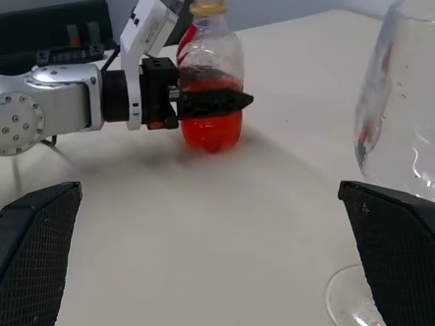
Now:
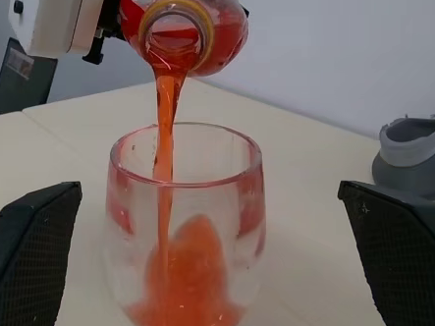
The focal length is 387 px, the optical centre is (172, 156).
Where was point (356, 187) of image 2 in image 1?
on the gripper
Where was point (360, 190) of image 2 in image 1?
on the gripper
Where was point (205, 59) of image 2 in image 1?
moved
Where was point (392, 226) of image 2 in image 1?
on the gripper
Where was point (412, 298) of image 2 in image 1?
on the gripper
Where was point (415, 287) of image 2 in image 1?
on the gripper
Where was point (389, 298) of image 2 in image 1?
on the gripper
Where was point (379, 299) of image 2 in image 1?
on the gripper
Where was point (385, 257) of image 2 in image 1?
on the gripper
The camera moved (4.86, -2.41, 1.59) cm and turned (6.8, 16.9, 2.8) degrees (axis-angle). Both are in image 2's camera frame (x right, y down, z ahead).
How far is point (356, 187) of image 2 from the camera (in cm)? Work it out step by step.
Match in image 1: it moves with the camera, so can't triangulate
Depth by eye ≈ 9.3 cm
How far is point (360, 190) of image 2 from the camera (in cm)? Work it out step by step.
Match in image 1: it moves with the camera, so can't triangulate
Depth by eye ≈ 9.1 cm
